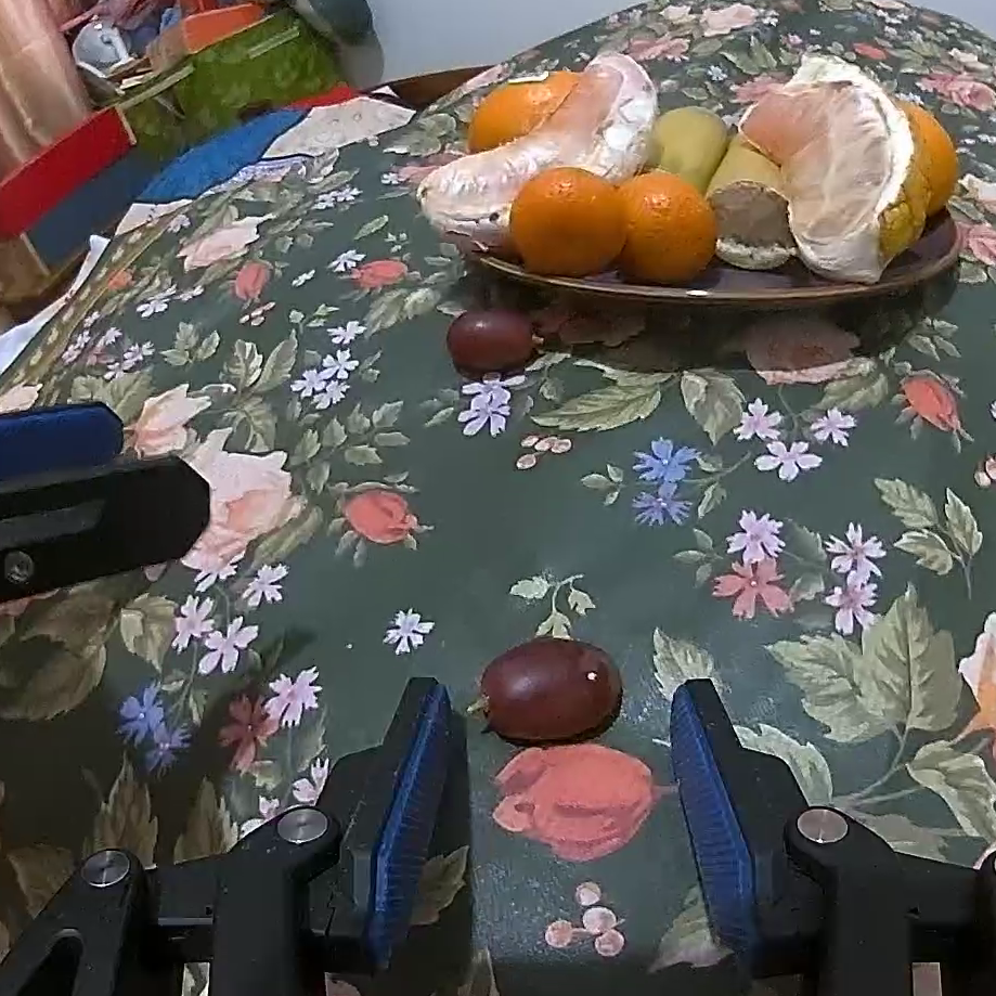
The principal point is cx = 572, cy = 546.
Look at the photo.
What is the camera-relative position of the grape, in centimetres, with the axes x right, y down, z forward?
(-0.1, 2.5, 12.2)
